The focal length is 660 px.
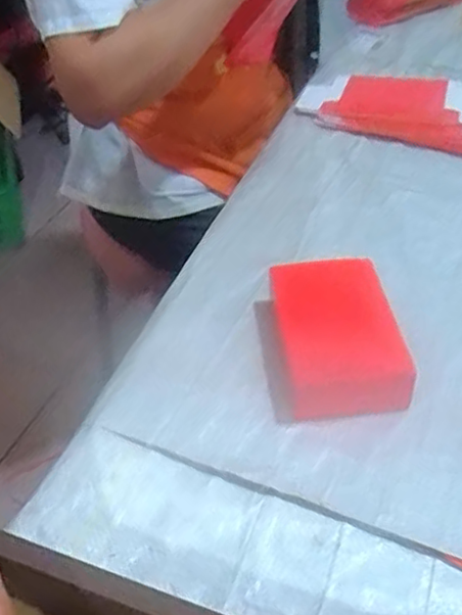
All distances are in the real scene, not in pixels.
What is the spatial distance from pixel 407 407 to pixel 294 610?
0.187 m

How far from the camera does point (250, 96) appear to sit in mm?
1020

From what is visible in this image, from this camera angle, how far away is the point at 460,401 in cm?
56.2

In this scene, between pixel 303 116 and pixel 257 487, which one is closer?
pixel 257 487

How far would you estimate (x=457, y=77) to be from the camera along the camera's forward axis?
111.6 centimetres

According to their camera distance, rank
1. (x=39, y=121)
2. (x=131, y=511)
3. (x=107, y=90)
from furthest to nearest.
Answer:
(x=39, y=121), (x=107, y=90), (x=131, y=511)

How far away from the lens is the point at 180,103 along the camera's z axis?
37.31 inches

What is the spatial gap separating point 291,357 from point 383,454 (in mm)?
113

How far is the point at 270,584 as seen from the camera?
0.454 metres

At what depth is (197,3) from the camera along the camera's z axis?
2.588ft

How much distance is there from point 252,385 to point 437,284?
24.5cm

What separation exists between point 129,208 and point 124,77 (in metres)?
0.215

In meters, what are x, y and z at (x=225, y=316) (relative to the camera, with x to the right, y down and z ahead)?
(-0.006, 0.009, 0.671)

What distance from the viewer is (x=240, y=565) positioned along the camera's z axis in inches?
18.32

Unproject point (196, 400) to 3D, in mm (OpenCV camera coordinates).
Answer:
(-30, 81, 577)

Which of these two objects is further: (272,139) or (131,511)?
(272,139)

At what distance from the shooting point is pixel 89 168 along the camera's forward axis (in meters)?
0.985

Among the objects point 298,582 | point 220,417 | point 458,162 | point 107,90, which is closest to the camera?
point 298,582

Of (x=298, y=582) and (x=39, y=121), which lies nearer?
(x=298, y=582)

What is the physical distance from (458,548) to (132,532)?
0.234 m

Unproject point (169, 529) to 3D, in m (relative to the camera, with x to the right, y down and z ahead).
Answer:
(-0.045, 0.164, 0.488)

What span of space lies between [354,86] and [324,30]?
96.6 cm

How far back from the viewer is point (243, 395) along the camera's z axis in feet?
1.889
